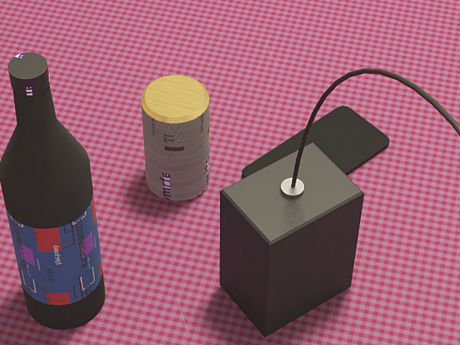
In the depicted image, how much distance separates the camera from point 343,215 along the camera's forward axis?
1026 mm

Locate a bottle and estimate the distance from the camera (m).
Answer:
(50,205), 0.960 m

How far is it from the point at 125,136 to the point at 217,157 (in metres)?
0.103

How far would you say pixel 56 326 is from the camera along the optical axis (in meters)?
1.089

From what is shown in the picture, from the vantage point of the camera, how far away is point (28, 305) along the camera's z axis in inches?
42.94

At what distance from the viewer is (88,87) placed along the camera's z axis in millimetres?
1308

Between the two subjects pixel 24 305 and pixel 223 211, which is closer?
pixel 223 211

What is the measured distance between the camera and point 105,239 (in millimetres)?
1164

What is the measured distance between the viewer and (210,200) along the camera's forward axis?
1.200 meters

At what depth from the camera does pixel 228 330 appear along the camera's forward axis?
1093 mm

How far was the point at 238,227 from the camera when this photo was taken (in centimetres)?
102.4

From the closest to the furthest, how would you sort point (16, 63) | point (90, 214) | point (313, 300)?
point (16, 63) < point (90, 214) < point (313, 300)

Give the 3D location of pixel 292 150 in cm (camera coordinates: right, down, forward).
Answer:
(6.6, -2.3, 123.5)

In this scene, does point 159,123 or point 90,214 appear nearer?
point 90,214

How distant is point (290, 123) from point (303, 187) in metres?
0.264

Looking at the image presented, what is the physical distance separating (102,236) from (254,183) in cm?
21.2

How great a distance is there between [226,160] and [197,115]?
132 mm

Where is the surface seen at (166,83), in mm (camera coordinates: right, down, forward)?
(-62, -87, 1139)
